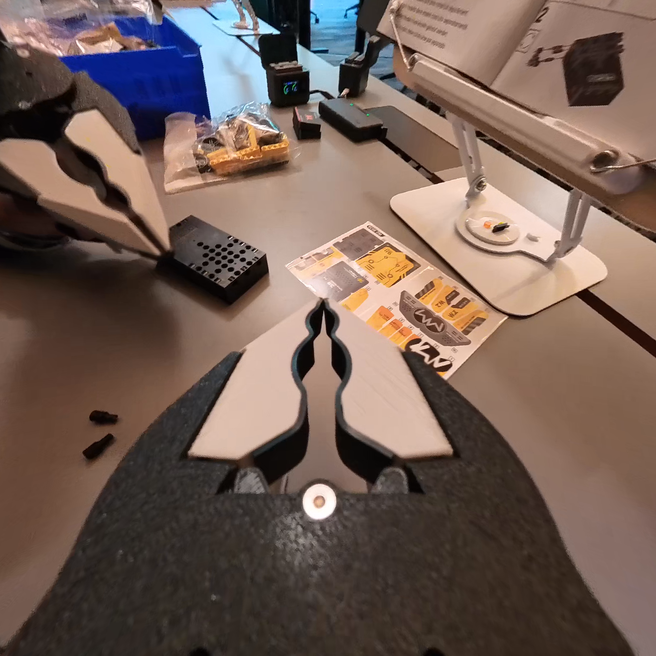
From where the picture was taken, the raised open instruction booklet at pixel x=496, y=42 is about 19.9 centimeters away.
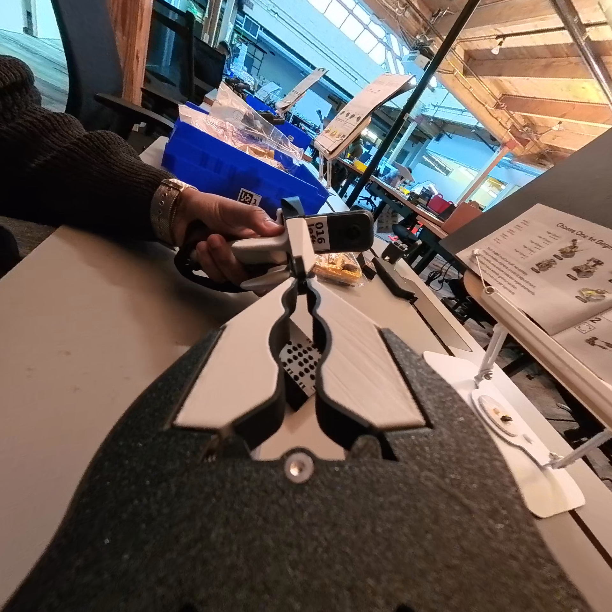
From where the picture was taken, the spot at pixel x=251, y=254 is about 21.9 centimeters away.
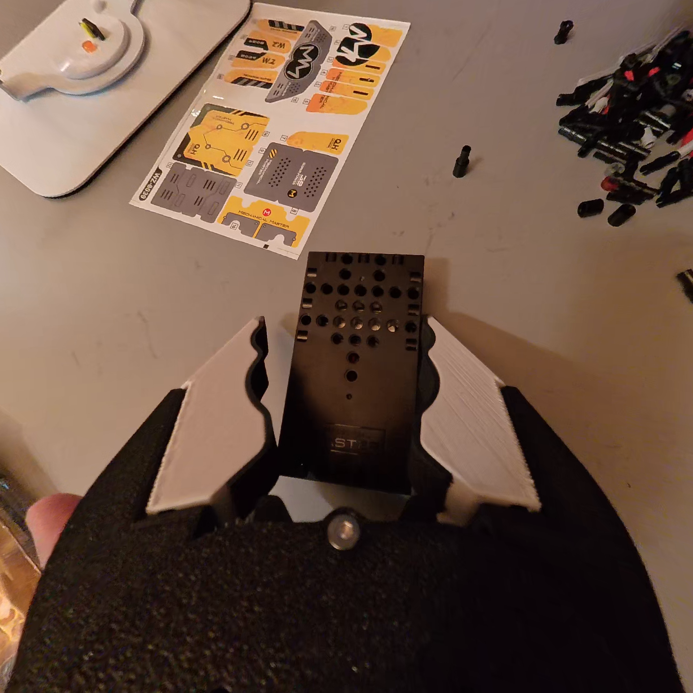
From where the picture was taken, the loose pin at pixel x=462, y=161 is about 16.2 centimeters away.
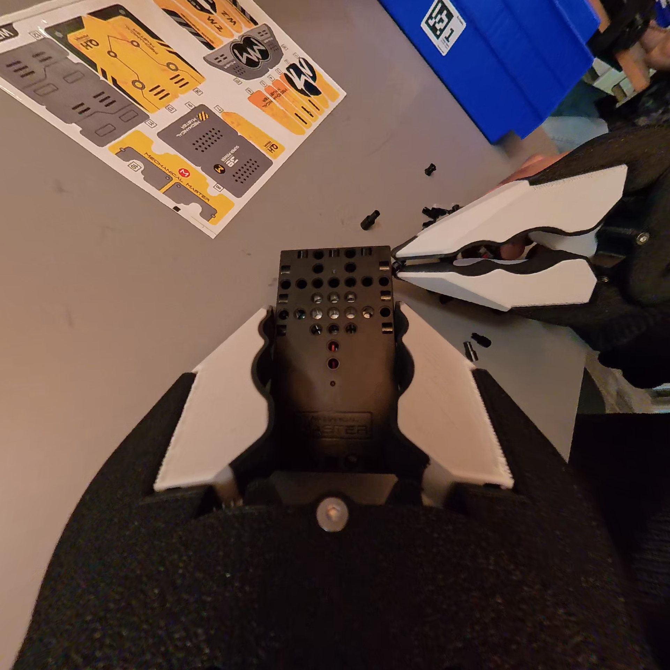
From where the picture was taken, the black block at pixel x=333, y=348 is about 13.1 centimeters away.
